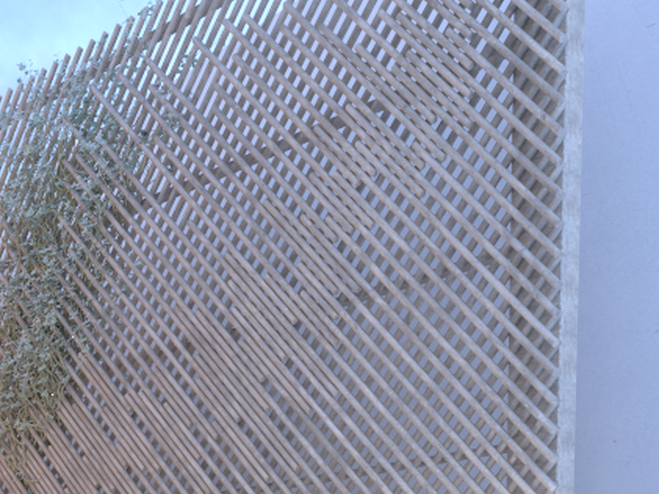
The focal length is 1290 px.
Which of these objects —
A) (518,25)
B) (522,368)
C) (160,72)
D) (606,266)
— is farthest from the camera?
(160,72)

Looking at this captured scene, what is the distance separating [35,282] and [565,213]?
3.47 m

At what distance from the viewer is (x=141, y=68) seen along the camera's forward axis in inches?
310

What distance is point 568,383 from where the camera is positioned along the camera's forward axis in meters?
5.77

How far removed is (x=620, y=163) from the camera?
6.94 meters

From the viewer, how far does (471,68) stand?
20.7 ft

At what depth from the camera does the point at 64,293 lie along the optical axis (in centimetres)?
795

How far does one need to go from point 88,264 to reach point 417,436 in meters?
2.63

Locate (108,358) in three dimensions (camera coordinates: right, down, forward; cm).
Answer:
(-120, 53, 759)

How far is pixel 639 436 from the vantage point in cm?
647

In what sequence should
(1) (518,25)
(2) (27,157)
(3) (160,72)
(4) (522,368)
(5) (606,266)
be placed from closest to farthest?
(4) (522,368), (1) (518,25), (5) (606,266), (3) (160,72), (2) (27,157)

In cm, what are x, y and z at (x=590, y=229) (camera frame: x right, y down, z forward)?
(124, -5, 698)

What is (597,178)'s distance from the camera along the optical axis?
23.0ft

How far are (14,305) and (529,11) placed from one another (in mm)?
3411

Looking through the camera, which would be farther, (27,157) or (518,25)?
(27,157)

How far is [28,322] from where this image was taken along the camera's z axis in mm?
8142

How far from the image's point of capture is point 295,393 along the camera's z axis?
6582 mm

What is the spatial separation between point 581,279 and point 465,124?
115cm

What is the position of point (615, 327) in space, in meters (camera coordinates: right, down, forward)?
(1.35, 0.37, 6.73)

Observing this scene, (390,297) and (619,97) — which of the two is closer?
(390,297)

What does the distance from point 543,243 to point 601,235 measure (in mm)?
1181

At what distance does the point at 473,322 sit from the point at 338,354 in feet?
2.49

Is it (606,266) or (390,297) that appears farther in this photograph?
(606,266)
